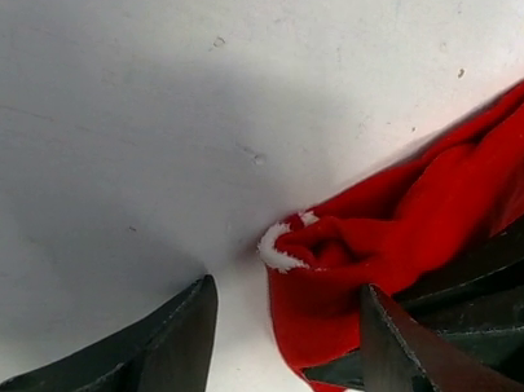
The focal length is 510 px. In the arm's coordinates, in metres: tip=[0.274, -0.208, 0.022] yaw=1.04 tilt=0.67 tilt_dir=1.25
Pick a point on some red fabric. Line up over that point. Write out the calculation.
Red fabric: at (406, 219)
Spot straight below the gripper: (275, 280)
Offset right in the picture ≈ 0.047 m
Offset up in the picture ≈ 0.005 m
Picture right, in the arm's axes = (cos(yaw), sin(yaw)) = (cos(1.04), sin(1.04)) = (0.506, 0.862)
Picture up, in the arm's axes = (-sin(yaw), cos(yaw)) = (-0.862, 0.506)
Move = offset right × picture right + offset up × picture up = 0.047 × (0.506, 0.862) + 0.005 × (-0.862, 0.506) = (0.019, 0.043) m
New position = tip + move = (0.274, -0.208) + (0.019, 0.043) = (0.293, -0.165) m
Distance to move = √(0.019² + 0.043²) = 0.047 m
Lined up before moving (within 0.02 m)? 0.047 ≥ 0.02, so no
